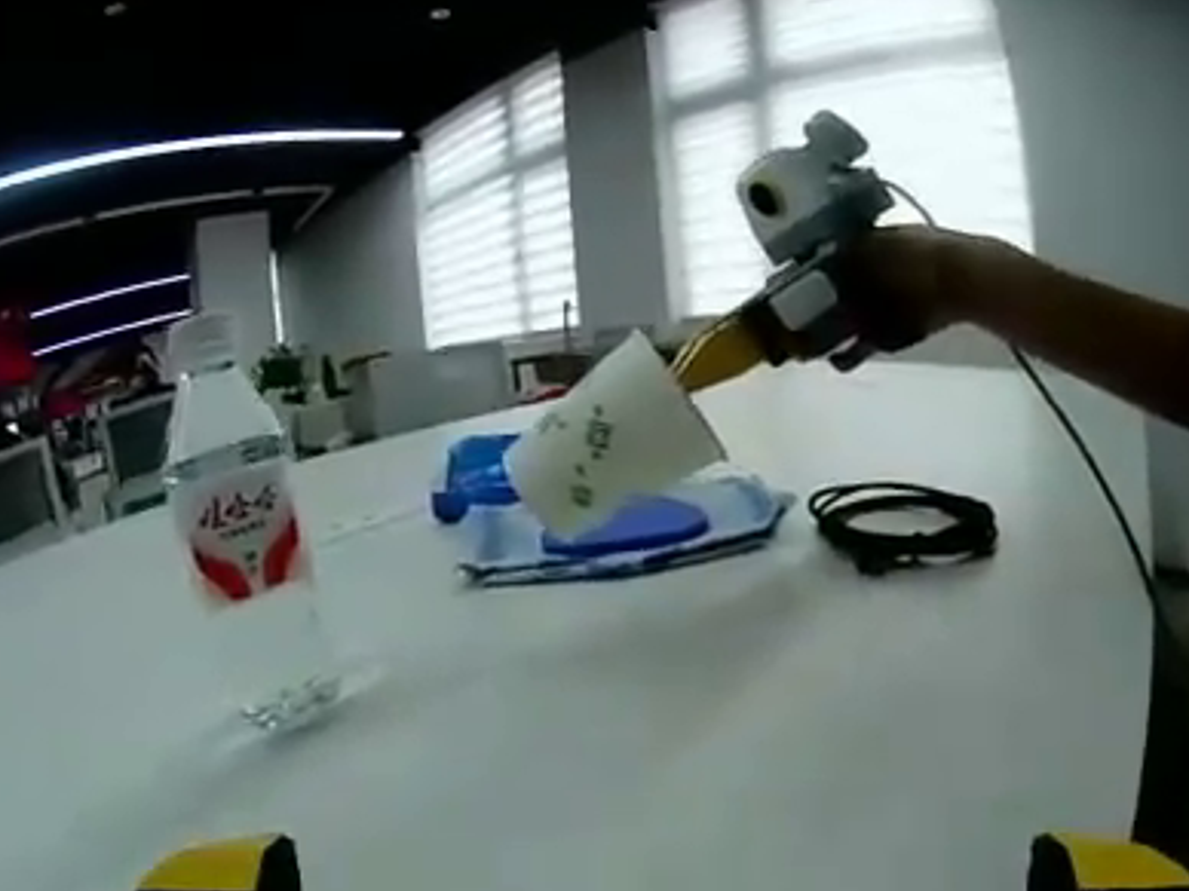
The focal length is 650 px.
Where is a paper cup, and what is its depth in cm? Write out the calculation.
Location: (620, 439)
Edges: (524, 503), (682, 392)
Size in the image = sqrt((682 - 524)^2 + (503 - 392)^2) = 193 px
True size ≈ 8.3 cm
Depth = focal length * true size / size in the image = 650 * 8.3 / 193 = 28.0 cm
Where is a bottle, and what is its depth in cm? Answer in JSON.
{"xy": [234, 509], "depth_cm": 20.2}
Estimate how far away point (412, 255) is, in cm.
423.3
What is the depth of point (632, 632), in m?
0.314
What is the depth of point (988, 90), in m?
1.743
